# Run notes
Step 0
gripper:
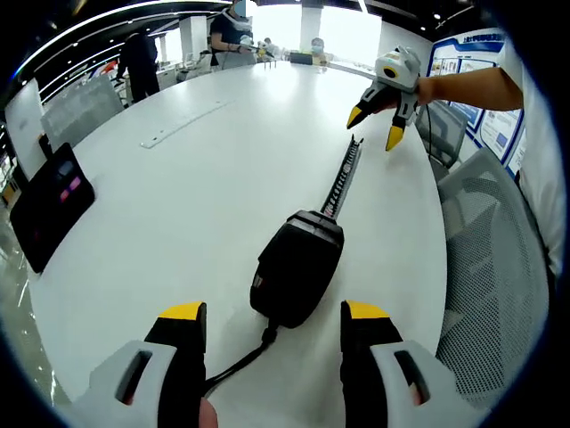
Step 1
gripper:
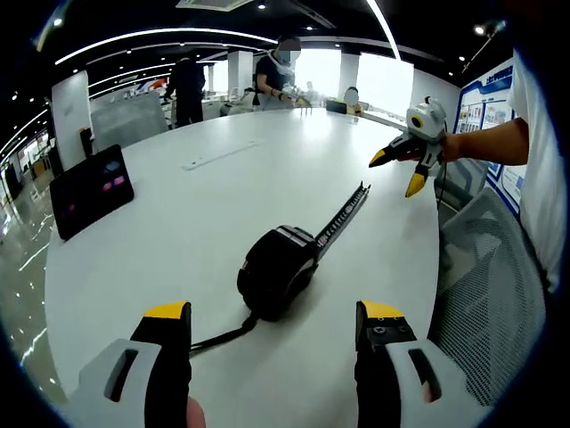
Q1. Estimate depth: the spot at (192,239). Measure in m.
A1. 0.261 m

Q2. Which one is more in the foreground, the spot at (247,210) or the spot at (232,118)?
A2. the spot at (247,210)

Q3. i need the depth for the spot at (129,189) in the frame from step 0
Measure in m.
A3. 0.243 m

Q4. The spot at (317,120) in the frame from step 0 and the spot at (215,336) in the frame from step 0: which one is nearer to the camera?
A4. the spot at (215,336) in the frame from step 0

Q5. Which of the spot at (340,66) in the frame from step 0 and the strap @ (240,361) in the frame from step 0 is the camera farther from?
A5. the spot at (340,66) in the frame from step 0

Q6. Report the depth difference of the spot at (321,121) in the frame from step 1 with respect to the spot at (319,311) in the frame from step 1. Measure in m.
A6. 0.913 m

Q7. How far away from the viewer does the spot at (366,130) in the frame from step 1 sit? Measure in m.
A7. 1.079 m

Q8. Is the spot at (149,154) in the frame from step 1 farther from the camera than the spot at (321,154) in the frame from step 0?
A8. yes

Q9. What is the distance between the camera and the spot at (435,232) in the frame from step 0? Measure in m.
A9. 0.223 m

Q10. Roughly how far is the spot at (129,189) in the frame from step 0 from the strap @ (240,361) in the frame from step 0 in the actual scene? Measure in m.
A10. 0.305 m

